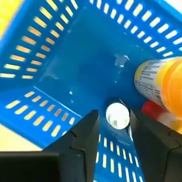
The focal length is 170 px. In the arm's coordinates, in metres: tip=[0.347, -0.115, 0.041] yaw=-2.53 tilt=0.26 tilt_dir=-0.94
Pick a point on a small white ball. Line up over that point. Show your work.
Small white ball: pixel (117, 115)
Where the gripper would land: (117, 114)
Offset right in the picture ≈ 0.001 m
Offset up in the picture ≈ -0.001 m
Picture right, in the arm's axes = (cos(yaw), sin(yaw)) = (cos(-2.53), sin(-2.53)) = (-0.819, -0.574)
Picture up, in the arm's axes = (-sin(yaw), cos(yaw)) = (0.574, -0.819)
Move = offset right × picture right + offset up × picture up = 0.001 × (-0.819, -0.574) + (-0.001) × (0.574, -0.819) = (-0.001, 0.000) m
Goal = tip + move = (0.347, -0.115) + (-0.001, 0.000) = (0.346, -0.115) m
Distance to move = √((-0.001)² + 0.000²) = 0.001 m
Lined up before moving (within 0.02 m)? 0.001 < 0.02, so yes
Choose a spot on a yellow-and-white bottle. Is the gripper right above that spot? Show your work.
Yellow-and-white bottle: pixel (179, 93)
Where the gripper would land: (117, 114)
Offset right in the picture ≈ 0.027 m
Offset up in the picture ≈ 0.020 m
Picture right, in the arm's axes = (cos(yaw), sin(yaw)) = (cos(-2.53), sin(-2.53)) = (-0.819, -0.574)
Picture up, in the arm's axes = (-sin(yaw), cos(yaw)) = (0.574, -0.819)
Move = offset right × picture right + offset up × picture up = 0.027 × (-0.819, -0.574) + 0.020 × (0.574, -0.819) = (-0.011, -0.032) m
Goal = tip + move = (0.347, -0.115) + (-0.011, -0.032) = (0.336, -0.147) m
Distance to move = √((-0.011)² + (-0.032)²) = 0.034 m
Lined up (within 0.02 m)? 0.034 ≥ 0.02, so no
